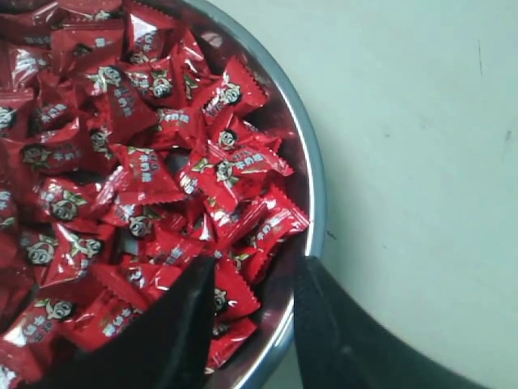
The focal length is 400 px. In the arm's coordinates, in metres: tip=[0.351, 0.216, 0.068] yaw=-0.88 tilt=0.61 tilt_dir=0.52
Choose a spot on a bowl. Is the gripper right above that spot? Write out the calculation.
Bowl: pixel (223, 40)
Where the gripper would land: (235, 280)
Error right in the picture ≈ -0.011 m
Error up in the picture ≈ 0.123 m
Picture right, in the arm's axes = (cos(yaw), sin(yaw)) = (cos(-0.88), sin(-0.88)) = (0.637, -0.771)
Picture up, in the arm's axes = (-sin(yaw), cos(yaw)) = (0.771, 0.637)
Move = error right × picture right + error up × picture up = -0.011 × (0.637, -0.771) + 0.123 × (0.771, 0.637) = (0.088, 0.087) m
Goal = tip + move = (0.351, 0.216) + (0.088, 0.087) = (0.439, 0.303) m
Length of the move = √(0.088² + 0.087²) = 0.124 m
Lined up (within 0.02 m)? 0.124 ≥ 0.02, so no
